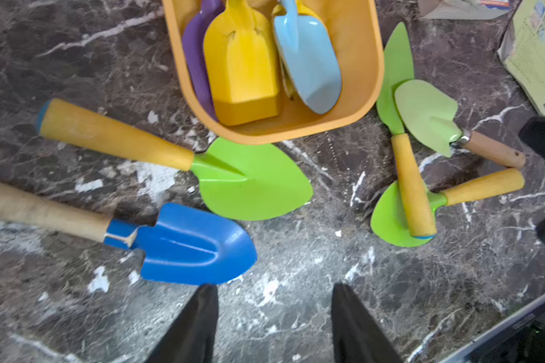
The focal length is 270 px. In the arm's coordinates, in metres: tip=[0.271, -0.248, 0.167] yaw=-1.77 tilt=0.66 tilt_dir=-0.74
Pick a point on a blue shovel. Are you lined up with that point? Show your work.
Blue shovel: at (188, 243)
Going straight down, the gripper lands at: (211, 221)
Gap right in the picture ≈ -0.018 m
Gap up in the picture ≈ -0.016 m
Picture right, in the arm's axes = (cos(yaw), sin(yaw)) = (cos(-1.77), sin(-1.77)) = (-0.198, -0.980)
Picture up, in the arm's axes = (-sin(yaw), cos(yaw)) = (0.980, -0.198)
Move = gap right · picture right + gap up · picture up = -0.018 · (-0.198, -0.980) + (-0.016) · (0.980, -0.198) = (-0.012, 0.021) m
Target = tip + move = (0.271, -0.248) + (-0.012, 0.021) = (0.259, -0.227) m
Distance to move = √((-0.012)² + 0.021²) = 0.024 m
Lined up (within 0.02 m)? 0.024 ≥ 0.02, so no
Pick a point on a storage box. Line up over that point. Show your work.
Storage box: at (358, 7)
Going straight down, the gripper lands at: (211, 221)
Gap right in the picture ≈ 0.111 m
Gap up in the picture ≈ 0.169 m
Picture right, in the arm's axes = (cos(yaw), sin(yaw)) = (cos(-1.77), sin(-1.77)) = (-0.198, -0.980)
Picture up, in the arm's axes = (-sin(yaw), cos(yaw)) = (0.980, -0.198)
Move = gap right · picture right + gap up · picture up = 0.111 · (-0.198, -0.980) + 0.169 · (0.980, -0.198) = (0.144, -0.142) m
Target = tip + move = (0.271, -0.248) + (0.144, -0.142) = (0.415, -0.390) m
Distance to move = √(0.144² + (-0.142)²) = 0.202 m
Lined up before the move (within 0.02 m)? 0.202 ≥ 0.02, so no
